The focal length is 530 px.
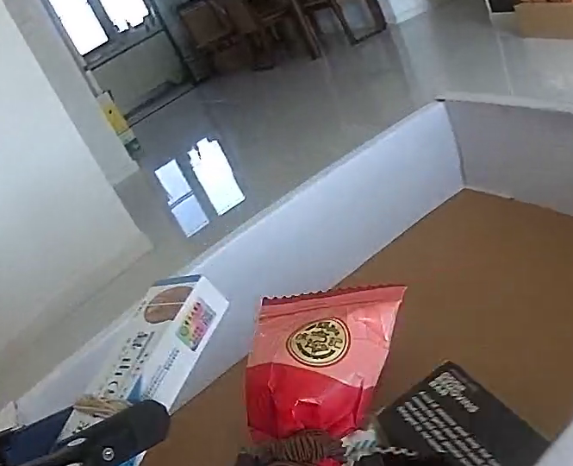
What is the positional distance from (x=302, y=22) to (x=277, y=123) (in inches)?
57.98

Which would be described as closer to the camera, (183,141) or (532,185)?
(532,185)

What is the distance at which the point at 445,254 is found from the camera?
0.448 metres

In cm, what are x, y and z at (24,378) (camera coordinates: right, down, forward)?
(-99.5, 50.6, 177.2)

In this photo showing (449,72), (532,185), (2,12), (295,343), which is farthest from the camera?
(449,72)

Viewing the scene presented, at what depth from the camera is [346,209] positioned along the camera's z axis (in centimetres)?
46.0

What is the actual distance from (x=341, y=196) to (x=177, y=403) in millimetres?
223

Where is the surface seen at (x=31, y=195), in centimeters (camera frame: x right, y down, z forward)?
(-94.7, -17.3, 182.8)

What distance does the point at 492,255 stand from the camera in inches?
16.58

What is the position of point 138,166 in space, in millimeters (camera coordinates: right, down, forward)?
(-1035, -493, 3632)

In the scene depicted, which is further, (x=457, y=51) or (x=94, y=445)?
(x=457, y=51)

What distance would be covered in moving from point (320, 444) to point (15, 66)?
6.483ft

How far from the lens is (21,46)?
1680 mm

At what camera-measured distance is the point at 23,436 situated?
207 mm

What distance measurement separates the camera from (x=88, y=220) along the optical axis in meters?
1.978

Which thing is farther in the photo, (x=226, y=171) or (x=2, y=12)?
(x=226, y=171)

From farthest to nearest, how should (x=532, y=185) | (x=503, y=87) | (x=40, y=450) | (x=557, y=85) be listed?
(x=503, y=87) → (x=557, y=85) → (x=532, y=185) → (x=40, y=450)

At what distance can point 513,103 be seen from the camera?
0.414 meters

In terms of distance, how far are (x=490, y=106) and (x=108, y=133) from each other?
323.0cm

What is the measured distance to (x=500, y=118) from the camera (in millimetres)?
434

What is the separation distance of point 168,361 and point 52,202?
6.092 feet

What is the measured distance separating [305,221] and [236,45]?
477.7 centimetres

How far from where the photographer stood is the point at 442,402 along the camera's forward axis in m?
0.278
